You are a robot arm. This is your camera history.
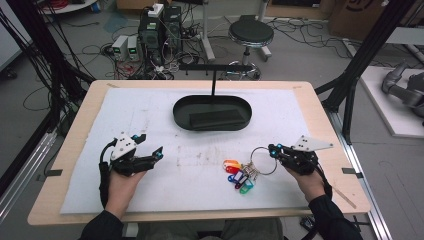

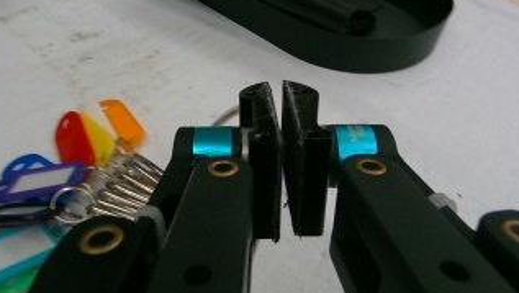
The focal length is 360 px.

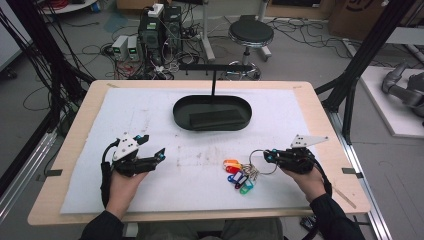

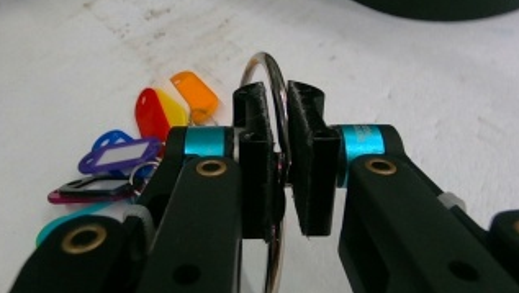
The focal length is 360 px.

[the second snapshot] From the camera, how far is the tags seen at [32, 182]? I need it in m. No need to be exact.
The tags seen at [32, 182] sits about 0.16m away.

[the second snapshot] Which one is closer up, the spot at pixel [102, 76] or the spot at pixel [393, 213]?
The spot at pixel [393, 213] is the nearer one.

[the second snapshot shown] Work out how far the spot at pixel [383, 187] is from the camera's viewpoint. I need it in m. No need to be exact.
Approximately 0.07m.

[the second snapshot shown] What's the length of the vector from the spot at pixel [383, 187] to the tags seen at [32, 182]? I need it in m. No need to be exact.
About 0.16m.

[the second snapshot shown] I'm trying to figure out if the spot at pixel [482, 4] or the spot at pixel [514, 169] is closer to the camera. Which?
That would be the spot at pixel [514, 169].

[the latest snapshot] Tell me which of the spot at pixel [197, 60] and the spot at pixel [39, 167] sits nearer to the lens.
The spot at pixel [39, 167].

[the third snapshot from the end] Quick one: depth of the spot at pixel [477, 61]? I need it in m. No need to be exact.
0.28m or so.

